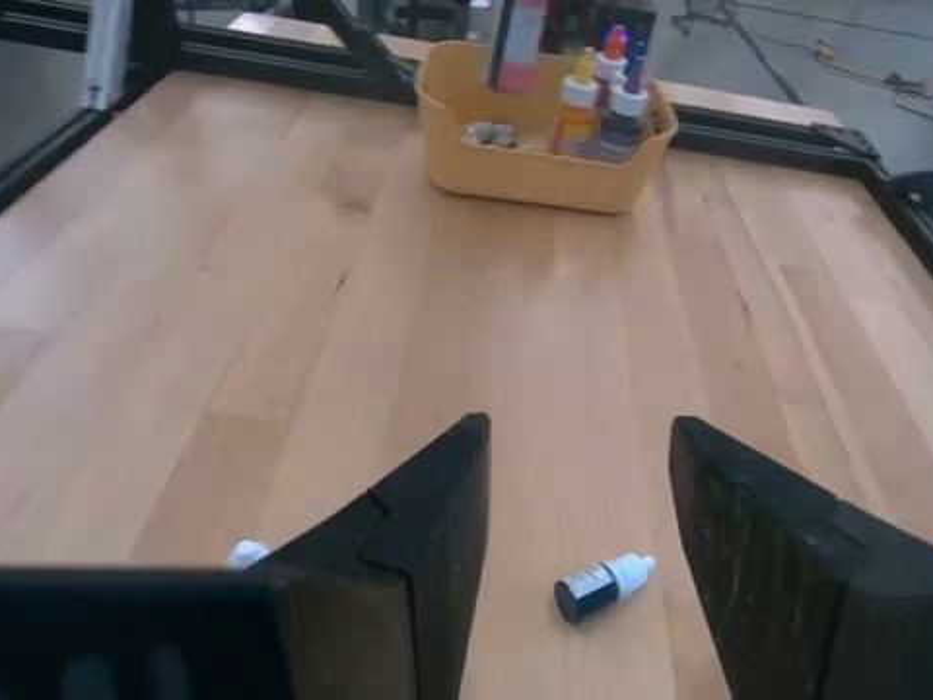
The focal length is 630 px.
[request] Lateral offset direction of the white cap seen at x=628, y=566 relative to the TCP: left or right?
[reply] Right
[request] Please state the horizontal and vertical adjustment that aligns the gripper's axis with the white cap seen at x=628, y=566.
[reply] 3.7 cm to the right, 13.5 cm down
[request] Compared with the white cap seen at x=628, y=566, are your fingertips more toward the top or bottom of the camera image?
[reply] Top
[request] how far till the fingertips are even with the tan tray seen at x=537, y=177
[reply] About 41.5 cm
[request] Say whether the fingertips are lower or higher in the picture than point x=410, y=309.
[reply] Lower
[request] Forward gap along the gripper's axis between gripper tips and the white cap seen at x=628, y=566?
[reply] About 13.2 cm
